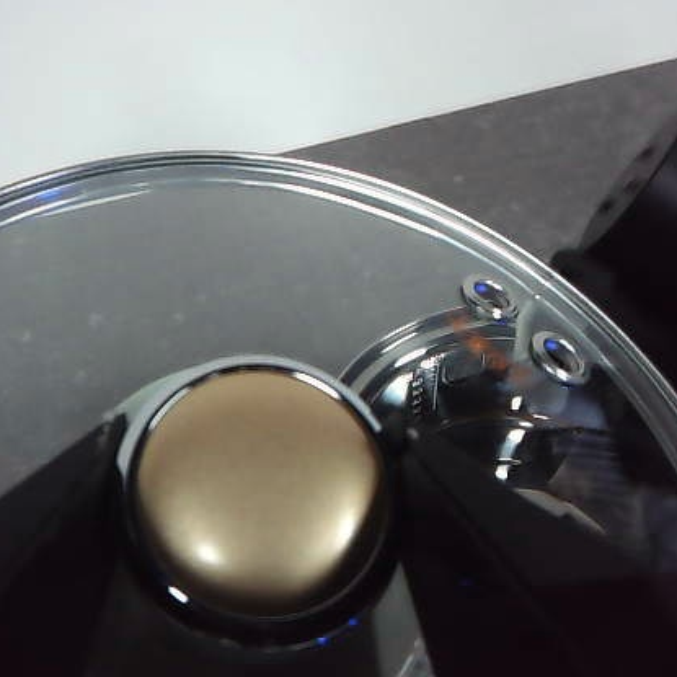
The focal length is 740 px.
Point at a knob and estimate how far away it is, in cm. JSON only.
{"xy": [255, 498], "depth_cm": 10.3}
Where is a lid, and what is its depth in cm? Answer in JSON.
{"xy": [212, 382], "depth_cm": 11.5}
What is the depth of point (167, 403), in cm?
11.4
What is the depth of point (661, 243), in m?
0.267
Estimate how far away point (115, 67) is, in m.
0.752
